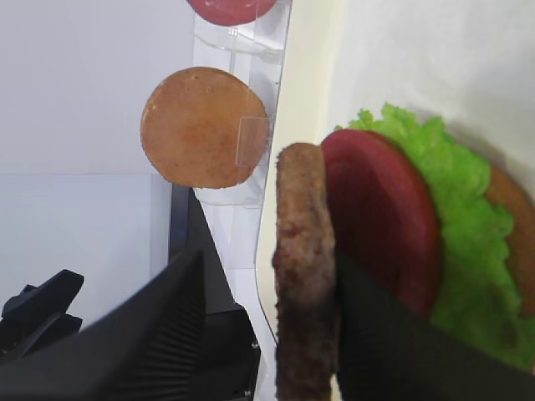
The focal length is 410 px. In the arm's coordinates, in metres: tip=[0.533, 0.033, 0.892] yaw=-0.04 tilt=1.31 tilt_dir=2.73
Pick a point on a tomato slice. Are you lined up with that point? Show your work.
Tomato slice: at (380, 217)
Where the gripper would land if lowered straight down: (392, 264)
Error right in the image ≈ -0.005 m
Error up in the image ≈ 0.015 m
Image right, in the arm's axes = (cos(yaw), sin(yaw)) = (cos(-0.04), sin(-0.04)) = (0.999, -0.040)
Image up, in the arm's axes = (-sin(yaw), cos(yaw)) = (0.040, 0.999)
Move = error right · image right + error up · image up = -0.005 · (0.999, -0.040) + 0.015 · (0.040, 0.999) = (-0.004, 0.015) m
Goal = tip + move = (0.533, 0.033) + (-0.004, 0.015) = (0.529, 0.048) m
Distance to move = √((-0.004)² + 0.015²) = 0.016 m
Lined up (within 0.02 m)? 0.016 < 0.02, so yes
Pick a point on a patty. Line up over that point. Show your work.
Patty: at (305, 276)
Where the gripper would land if lowered straight down: (392, 264)
Error right in the image ≈ 0.025 m (measured parallel to the ground, though from here the point appears left of the landing spot)
Error up in the image ≈ 0.004 m
Image right, in the arm's axes = (cos(yaw), sin(yaw)) = (cos(-0.04), sin(-0.04)) = (0.999, -0.040)
Image up, in the arm's axes = (-sin(yaw), cos(yaw)) = (0.040, 0.999)
Move = error right · image right + error up · image up = 0.025 · (0.999, -0.040) + 0.004 · (0.040, 0.999) = (0.025, 0.003) m
Goal = tip + move = (0.533, 0.033) + (0.025, 0.003) = (0.558, 0.036) m
Distance to move = √(0.025² + 0.003²) = 0.025 m
Lined up before moving (within 0.02 m)? 0.025 ≥ 0.02, so no
